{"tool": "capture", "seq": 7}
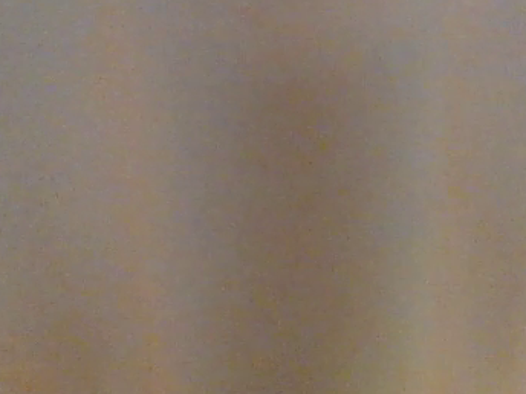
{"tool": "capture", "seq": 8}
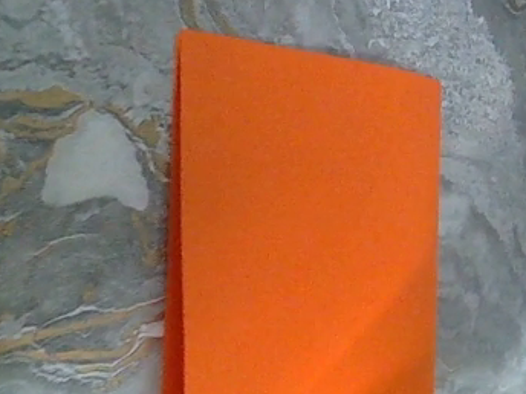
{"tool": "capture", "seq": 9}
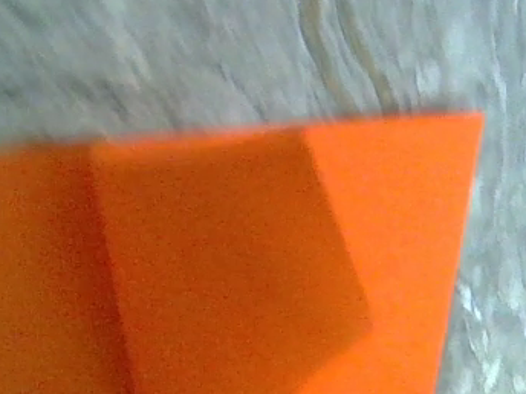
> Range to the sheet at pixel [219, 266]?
The camera is 7.2 cm from the sheet at pixel [219, 266].
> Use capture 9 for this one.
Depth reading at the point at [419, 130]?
The point at [419, 130] sits about 9.5 cm away.
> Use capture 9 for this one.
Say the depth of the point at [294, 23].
The point at [294, 23] sits about 7.4 cm away.
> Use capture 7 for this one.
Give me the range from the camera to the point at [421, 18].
It's 7.2 cm away.
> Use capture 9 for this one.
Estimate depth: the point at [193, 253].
Looks like 6.9 cm.
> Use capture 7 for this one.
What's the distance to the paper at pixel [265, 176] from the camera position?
7.7 cm or so.
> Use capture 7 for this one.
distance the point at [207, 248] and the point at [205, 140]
They're about 1.5 cm apart.
